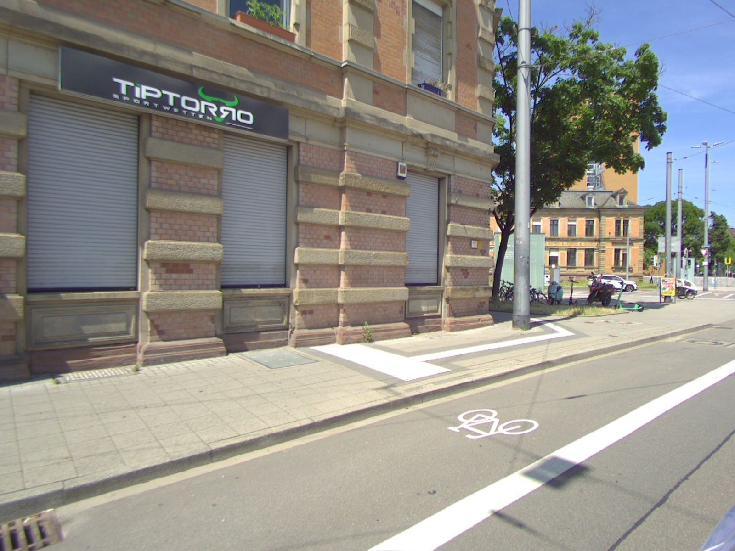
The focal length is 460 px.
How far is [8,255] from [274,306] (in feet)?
11.4

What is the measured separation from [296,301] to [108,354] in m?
2.78

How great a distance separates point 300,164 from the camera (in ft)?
25.4

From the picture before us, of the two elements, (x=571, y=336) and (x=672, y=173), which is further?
(x=672, y=173)

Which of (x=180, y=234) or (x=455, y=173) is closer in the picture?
(x=180, y=234)

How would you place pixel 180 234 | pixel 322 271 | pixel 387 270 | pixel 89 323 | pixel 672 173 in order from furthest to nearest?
pixel 672 173
pixel 387 270
pixel 322 271
pixel 180 234
pixel 89 323

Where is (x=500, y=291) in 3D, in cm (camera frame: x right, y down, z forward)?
(593, 67, 2007)

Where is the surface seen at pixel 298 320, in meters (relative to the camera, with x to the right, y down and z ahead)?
(-1.16, 0.73, 7.83)

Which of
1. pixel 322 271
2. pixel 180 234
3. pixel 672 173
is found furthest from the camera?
pixel 672 173

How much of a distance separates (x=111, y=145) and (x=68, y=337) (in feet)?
8.10

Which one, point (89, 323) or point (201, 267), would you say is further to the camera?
point (201, 267)

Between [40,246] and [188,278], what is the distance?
1748 mm

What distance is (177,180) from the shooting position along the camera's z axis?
6553 millimetres

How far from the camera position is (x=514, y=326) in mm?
10563

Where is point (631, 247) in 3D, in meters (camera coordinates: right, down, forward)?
(38.39, -3.97, 64.42)

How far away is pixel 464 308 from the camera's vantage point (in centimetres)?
1039

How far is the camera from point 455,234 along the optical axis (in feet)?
33.2

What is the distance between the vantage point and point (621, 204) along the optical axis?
64650 millimetres

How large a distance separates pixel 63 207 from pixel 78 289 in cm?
103

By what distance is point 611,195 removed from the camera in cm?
6641

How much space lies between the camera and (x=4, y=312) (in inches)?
211

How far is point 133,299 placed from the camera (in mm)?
6360

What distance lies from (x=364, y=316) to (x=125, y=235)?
4.10 metres
